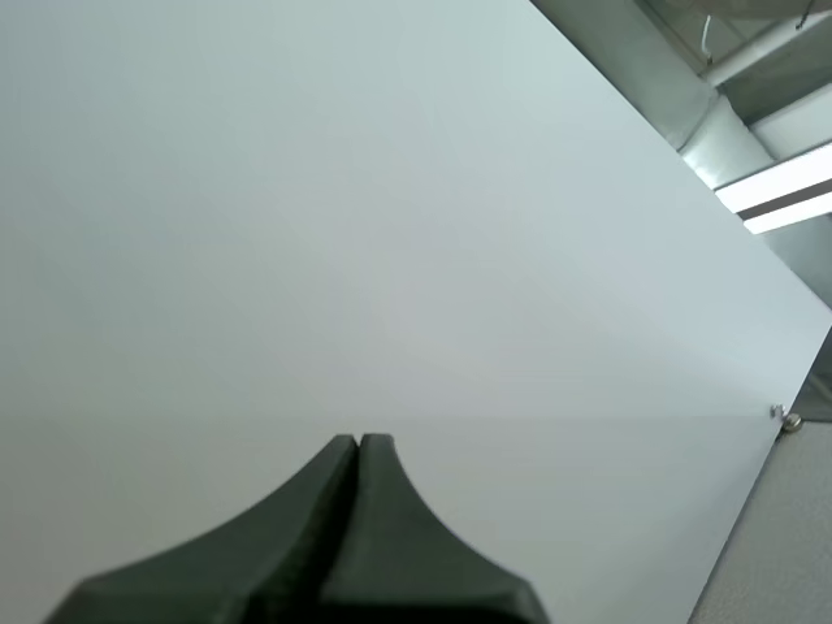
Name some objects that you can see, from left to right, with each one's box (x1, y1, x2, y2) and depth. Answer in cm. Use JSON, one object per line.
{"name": "white panel", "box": [0, 0, 831, 624], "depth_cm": 42.1}
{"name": "white ceiling duct", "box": [536, 0, 772, 188], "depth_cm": 111.7}
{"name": "white panel", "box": [753, 84, 832, 159], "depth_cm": 131.5}
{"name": "metal standoff knob", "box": [771, 404, 803, 433], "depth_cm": 57.6}

